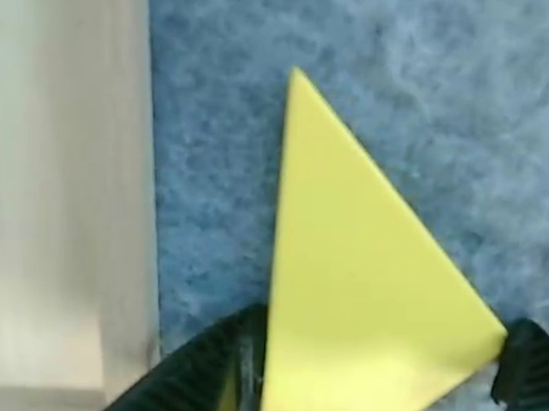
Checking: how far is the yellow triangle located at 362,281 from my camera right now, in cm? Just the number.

10.5

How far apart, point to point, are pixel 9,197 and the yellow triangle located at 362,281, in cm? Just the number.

7.1

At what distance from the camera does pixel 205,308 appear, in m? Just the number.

0.117

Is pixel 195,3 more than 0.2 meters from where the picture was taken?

No

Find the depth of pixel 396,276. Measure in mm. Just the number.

105

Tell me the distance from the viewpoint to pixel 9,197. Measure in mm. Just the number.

112

